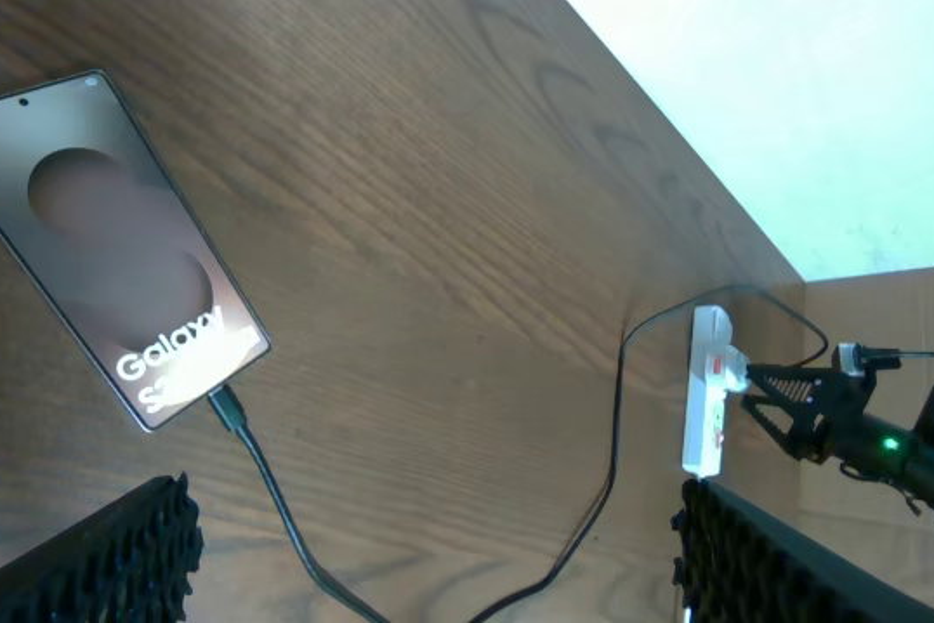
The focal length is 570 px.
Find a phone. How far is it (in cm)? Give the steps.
Position in the image: (47, 153)
Edge pixels: (34, 279), (171, 182)
Apparent size = sqrt((171 - 34)**2 + (279 - 182)**2) = 168 px
True size ~ 7.9 cm
Distance from the camera = focal length * true size / apparent size = 570 * 7.9 / 168 = 26.8 cm
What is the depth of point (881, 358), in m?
0.592
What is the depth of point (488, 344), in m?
0.457
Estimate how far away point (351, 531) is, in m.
0.357
